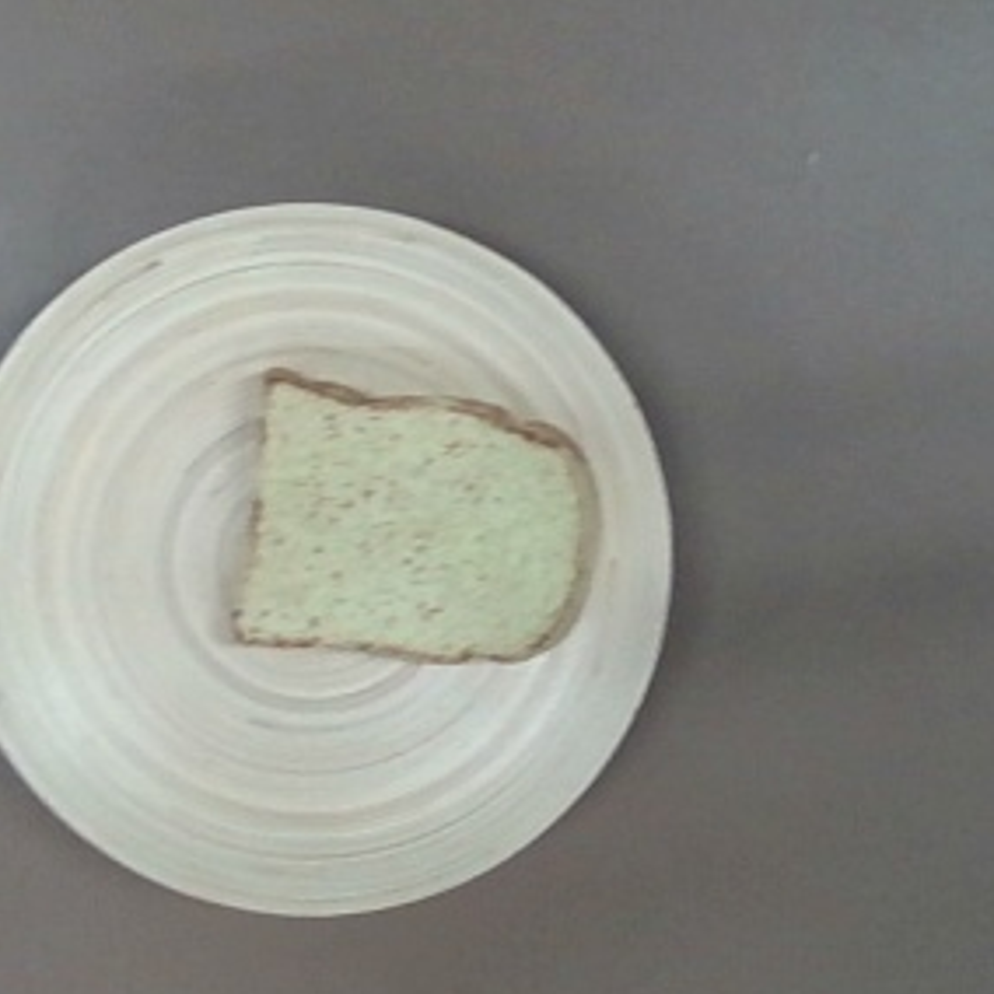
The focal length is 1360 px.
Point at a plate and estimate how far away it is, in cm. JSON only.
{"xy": [281, 782], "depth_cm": 59.9}
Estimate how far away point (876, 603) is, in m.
0.609
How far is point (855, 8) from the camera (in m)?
0.567
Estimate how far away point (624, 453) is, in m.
0.560
